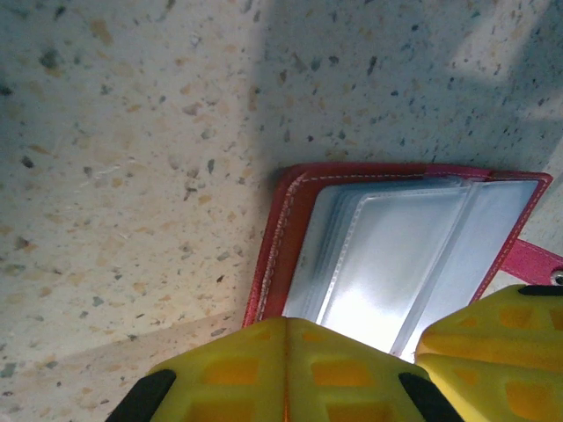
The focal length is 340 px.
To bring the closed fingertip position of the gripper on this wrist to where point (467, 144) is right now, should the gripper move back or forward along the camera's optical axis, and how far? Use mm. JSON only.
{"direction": "forward", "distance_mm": 31}

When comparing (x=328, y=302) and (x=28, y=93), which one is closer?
(x=28, y=93)

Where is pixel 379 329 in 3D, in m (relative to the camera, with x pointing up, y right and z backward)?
(-0.047, 0.039, -0.135)

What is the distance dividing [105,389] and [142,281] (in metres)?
0.03

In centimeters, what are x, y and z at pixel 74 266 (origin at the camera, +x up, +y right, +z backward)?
(-1.1, -4.0, -6.6)

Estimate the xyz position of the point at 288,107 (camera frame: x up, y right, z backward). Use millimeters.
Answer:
(23, 1, -75)

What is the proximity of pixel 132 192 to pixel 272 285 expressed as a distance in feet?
0.14

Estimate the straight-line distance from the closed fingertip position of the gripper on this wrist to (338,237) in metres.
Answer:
0.03

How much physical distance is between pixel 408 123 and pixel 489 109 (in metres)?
0.04

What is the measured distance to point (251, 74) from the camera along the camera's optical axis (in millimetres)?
67

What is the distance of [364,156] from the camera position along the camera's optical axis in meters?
0.10

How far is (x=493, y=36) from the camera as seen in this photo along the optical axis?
102 millimetres

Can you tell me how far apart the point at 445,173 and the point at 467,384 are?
66 millimetres

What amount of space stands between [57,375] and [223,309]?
4.0cm

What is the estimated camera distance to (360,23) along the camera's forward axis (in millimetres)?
75

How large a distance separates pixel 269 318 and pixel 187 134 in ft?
0.16

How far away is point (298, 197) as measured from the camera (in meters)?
0.08

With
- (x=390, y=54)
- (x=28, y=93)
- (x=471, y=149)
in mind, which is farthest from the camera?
(x=471, y=149)

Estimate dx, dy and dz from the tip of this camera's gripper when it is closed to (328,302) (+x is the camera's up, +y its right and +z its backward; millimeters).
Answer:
(6, 13, -13)

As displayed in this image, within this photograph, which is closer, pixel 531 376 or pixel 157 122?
pixel 157 122

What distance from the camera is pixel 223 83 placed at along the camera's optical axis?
0.07 m

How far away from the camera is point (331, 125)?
0.08 m

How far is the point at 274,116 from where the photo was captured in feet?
0.24

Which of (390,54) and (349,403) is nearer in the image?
(349,403)

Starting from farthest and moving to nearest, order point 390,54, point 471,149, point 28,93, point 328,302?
point 471,149 > point 328,302 > point 390,54 > point 28,93

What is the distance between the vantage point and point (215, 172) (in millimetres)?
73

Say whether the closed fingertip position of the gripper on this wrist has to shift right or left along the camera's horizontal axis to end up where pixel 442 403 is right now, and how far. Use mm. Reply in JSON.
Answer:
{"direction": "right", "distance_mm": 25}
